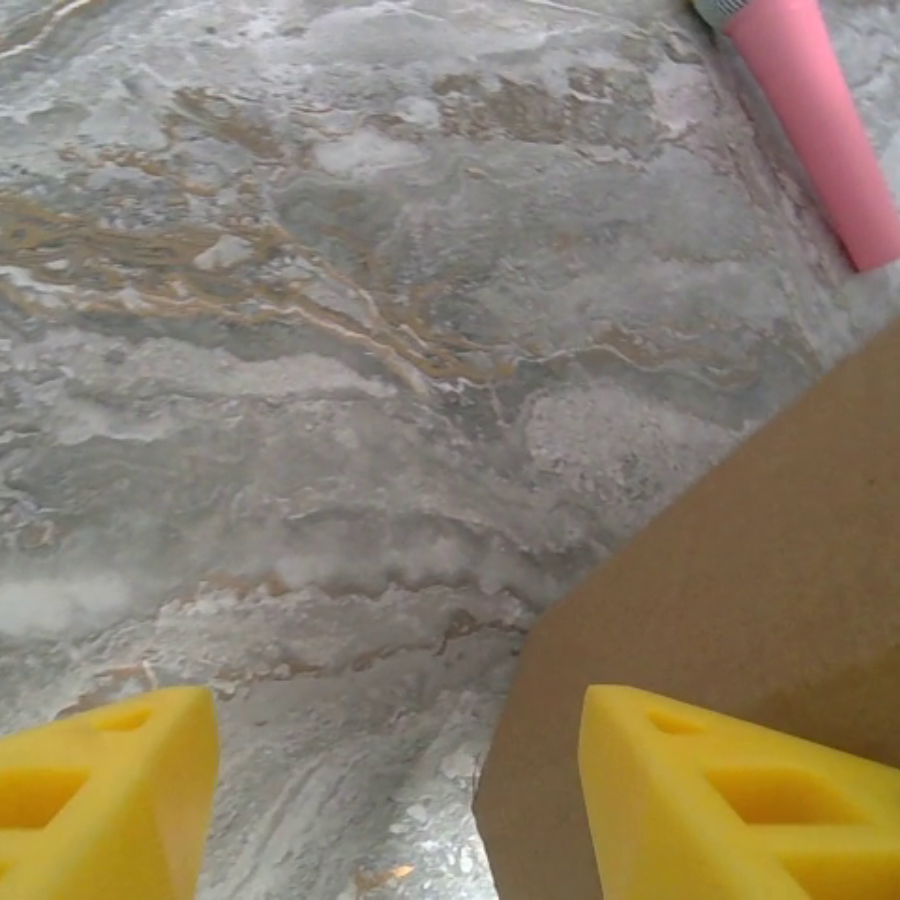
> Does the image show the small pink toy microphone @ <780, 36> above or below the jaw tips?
above
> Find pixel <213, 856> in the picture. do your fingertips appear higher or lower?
higher
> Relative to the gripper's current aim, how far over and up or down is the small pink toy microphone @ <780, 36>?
right 0.168 m and up 0.098 m
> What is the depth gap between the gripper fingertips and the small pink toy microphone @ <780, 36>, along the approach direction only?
0.300 m
